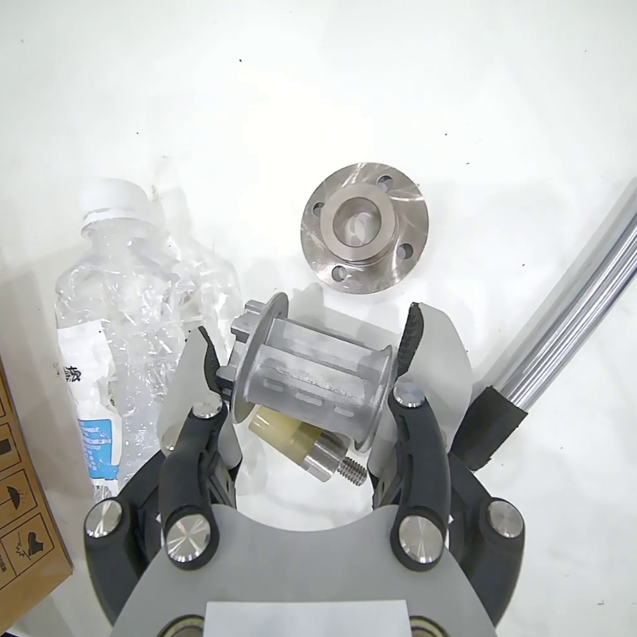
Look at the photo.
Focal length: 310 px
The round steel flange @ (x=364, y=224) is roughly 5.3 centimetres across.
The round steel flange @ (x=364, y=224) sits 12.4 centimetres from the camera.
